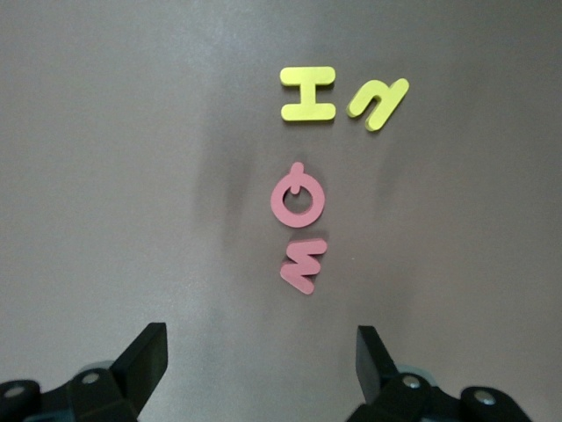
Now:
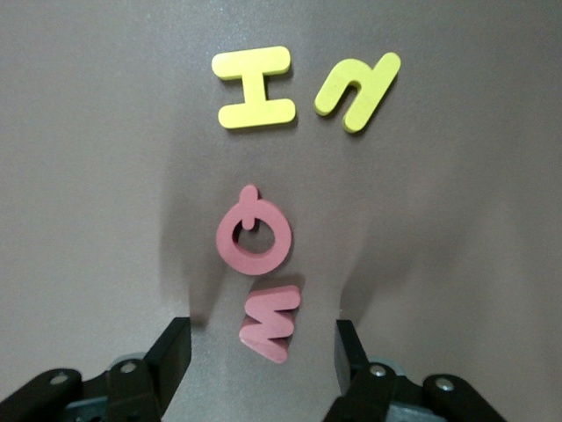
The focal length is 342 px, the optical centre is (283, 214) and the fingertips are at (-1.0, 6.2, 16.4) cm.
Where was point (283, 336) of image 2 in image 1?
[312, 273]
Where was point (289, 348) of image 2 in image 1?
[315, 282]
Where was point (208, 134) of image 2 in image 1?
[270, 124]
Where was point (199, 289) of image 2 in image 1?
[253, 236]
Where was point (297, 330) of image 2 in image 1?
[321, 270]
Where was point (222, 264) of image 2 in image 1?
[273, 217]
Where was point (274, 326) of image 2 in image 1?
[306, 266]
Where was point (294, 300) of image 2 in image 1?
[322, 247]
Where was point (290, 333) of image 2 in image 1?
[317, 272]
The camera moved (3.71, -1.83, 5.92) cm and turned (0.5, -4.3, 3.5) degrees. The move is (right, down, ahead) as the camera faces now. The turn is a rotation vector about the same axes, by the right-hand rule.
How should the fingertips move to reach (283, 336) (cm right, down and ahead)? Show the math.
In image 1: (312, 273)
Lens distortion: small
With the camera's turn undone = (312, 273) rotated by (-0.5, 4.3, -3.5) degrees = (342, 274)
Disparity in y = 274 - 336 = -62 px
Pixels from centre = 274 - 214 = 60 px
Depth = (focal length * move down - pixels from centre * move ahead) / disparity = (342 * (-1.83) - 60 * 5.92) / (-62) = (-625.86 - 355.2) / (-62) = -981.06 / (-62) = 15.8 cm
Right of the camera = (x - centre x) * depth / focal length = (283 - 283) * 15.8 / 342 = 0.0 cm
Down from the camera = (y - centre y) * depth / focal length = (336 - 214) * 15.8 / 342 = 5.6 cm
From the fingertips = (right, down, depth) - fingertips = (0.0, 5.6, 15.8) - (-1.0, 6.2, 16.4) = (1.0, -0.6, -0.6) cm
Is that point where the fingertips would close? yes
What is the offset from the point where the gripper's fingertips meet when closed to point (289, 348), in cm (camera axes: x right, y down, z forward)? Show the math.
In image 1: (315, 282)
Lens distortion: small
With the camera's turn undone = (315, 282) rotated by (-0.5, 4.3, -3.5) degrees = (345, 283)
Disparity in y = 283 - 348 = -65 px
Pixels from centre = 283 - 214 = 69 px
Depth = (focal length * move down - pixels from centre * move ahead) / disparity = (342 * (-1.83) - 69 * 5.92) / (-65) = (-625.86 - 408.48) / (-65) = -1034.34 / (-65) = 15.9 cm
Right of the camera = (x - centre x) * depth / focal length = (289 - 283) * 15.9 / 342 = 0.3 cm
Down from the camera = (y - centre y) * depth / focal length = (348 - 214) * 15.9 / 342 = 6.2 cm
From the fingertips = (right, down, depth) - fingertips = (0.3, 6.2, 15.9) - (-1.0, 6.2, 16.4) = (1.3, 0.0, -0.5) cm
Is that point where the fingertips would close? yes
